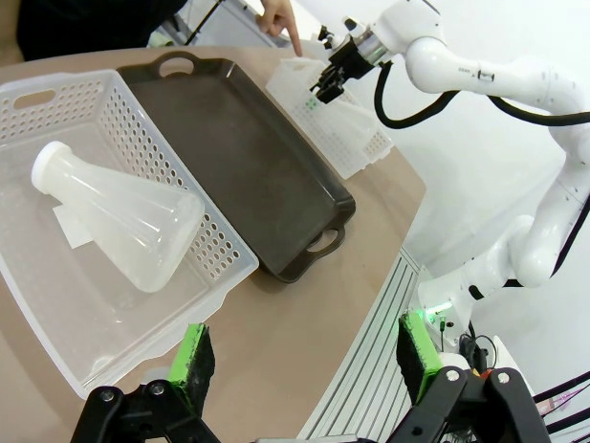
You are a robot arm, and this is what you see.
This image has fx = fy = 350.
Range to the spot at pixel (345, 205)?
Depth: 0.620 metres.
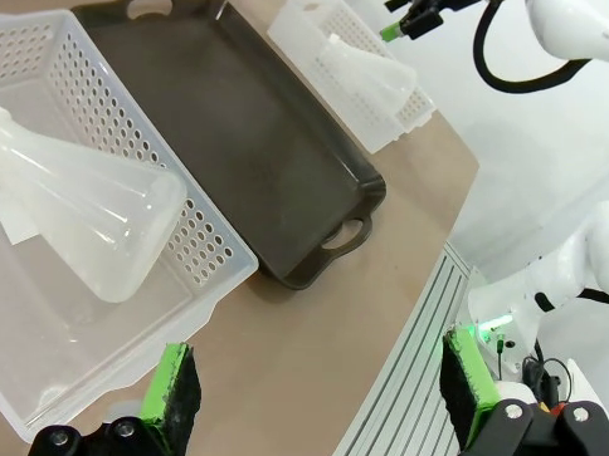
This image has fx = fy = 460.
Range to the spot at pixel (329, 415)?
Depth: 0.399 metres.
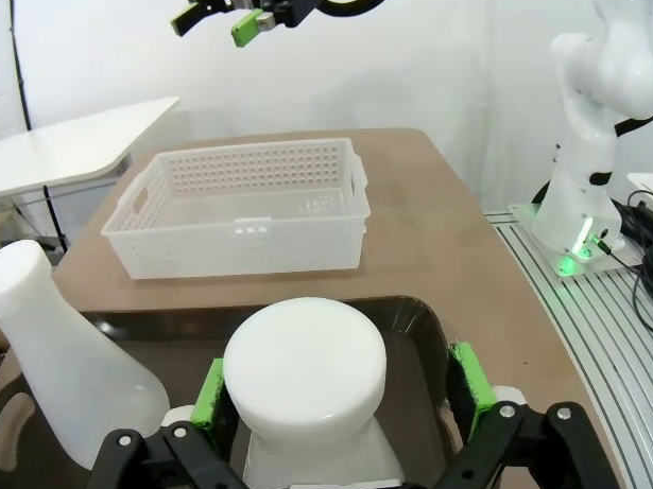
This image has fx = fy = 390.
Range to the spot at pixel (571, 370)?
Depth: 0.292 metres.
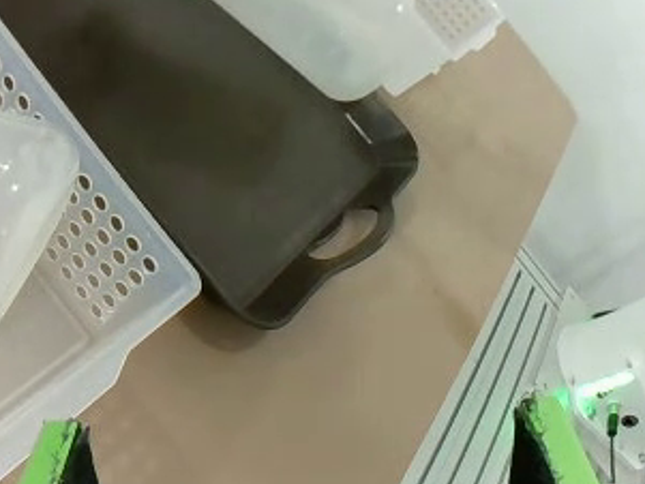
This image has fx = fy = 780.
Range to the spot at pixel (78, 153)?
Depth: 0.325 metres.
